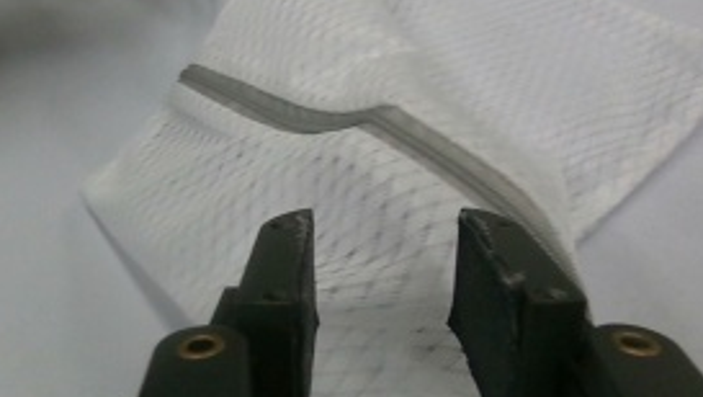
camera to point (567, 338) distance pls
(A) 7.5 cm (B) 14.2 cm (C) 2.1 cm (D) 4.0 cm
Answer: (A) 7.5 cm
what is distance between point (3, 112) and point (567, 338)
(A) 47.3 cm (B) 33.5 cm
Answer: (B) 33.5 cm
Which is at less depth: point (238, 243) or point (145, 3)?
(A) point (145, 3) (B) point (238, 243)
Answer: (B) point (238, 243)
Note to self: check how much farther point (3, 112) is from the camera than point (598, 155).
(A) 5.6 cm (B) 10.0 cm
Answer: (B) 10.0 cm
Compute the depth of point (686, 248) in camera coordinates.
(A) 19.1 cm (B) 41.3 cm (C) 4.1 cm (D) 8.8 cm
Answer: (A) 19.1 cm
